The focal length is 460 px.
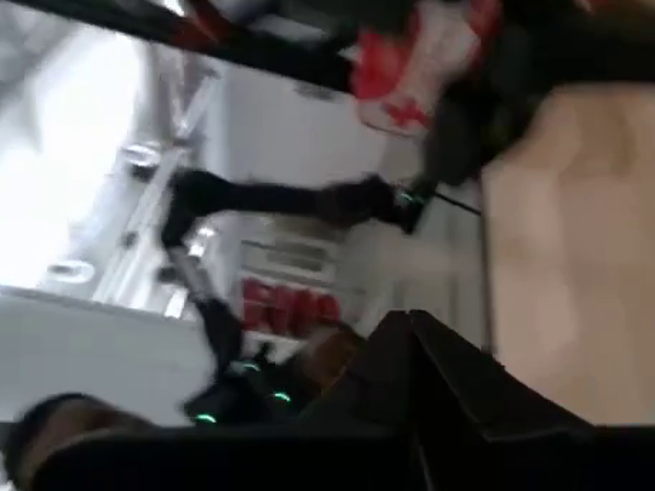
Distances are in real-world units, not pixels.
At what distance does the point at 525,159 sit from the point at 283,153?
3646 millimetres

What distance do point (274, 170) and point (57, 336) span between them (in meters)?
2.283

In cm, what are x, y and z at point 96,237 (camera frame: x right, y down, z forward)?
(-166.6, -5.6, 350.0)

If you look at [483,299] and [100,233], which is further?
[100,233]

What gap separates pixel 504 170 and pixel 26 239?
3.265 meters

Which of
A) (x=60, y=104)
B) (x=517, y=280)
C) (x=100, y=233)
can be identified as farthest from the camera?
(x=100, y=233)

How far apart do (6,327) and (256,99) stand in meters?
2.415

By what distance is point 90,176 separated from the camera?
3.481 m

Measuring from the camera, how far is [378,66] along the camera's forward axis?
1.464ft

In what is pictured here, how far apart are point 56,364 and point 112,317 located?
31.4 cm

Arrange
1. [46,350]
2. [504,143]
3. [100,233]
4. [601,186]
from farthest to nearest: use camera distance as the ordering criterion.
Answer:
[100,233], [46,350], [601,186], [504,143]

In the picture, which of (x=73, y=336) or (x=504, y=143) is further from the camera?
(x=73, y=336)

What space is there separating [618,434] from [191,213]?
764 millimetres

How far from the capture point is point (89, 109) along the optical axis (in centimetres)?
331.1

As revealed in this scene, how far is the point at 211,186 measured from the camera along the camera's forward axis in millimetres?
774

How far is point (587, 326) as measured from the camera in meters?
0.287

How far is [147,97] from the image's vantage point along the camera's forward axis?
3.850 m

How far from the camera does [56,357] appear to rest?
2.140m

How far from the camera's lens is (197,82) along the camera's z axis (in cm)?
383.6

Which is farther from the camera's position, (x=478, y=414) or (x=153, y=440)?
(x=478, y=414)

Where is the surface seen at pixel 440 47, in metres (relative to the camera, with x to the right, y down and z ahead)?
(0.099, -0.174, 0.399)

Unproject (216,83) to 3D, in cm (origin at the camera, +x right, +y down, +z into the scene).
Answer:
(-88.9, -130.8, 382.9)

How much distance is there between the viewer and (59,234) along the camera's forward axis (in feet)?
10.835
